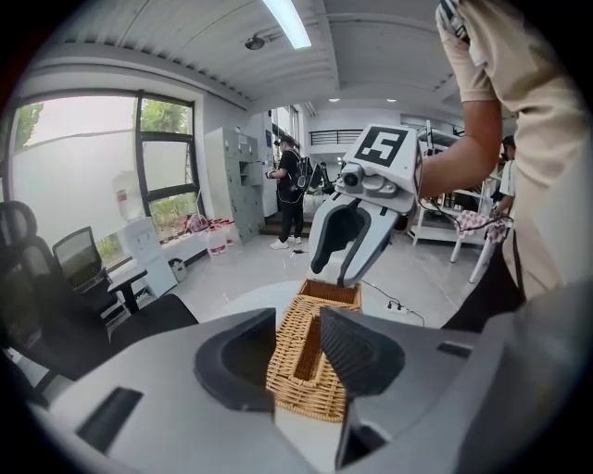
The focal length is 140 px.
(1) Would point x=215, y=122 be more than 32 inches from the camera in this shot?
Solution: Yes
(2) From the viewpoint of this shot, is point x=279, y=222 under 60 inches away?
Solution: No
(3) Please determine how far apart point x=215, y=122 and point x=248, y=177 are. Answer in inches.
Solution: About 47.7 inches
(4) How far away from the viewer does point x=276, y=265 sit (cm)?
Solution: About 183.3 centimeters
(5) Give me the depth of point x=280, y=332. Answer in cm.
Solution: About 19.6 centimeters
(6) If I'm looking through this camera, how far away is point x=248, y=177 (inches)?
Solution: About 94.0 inches
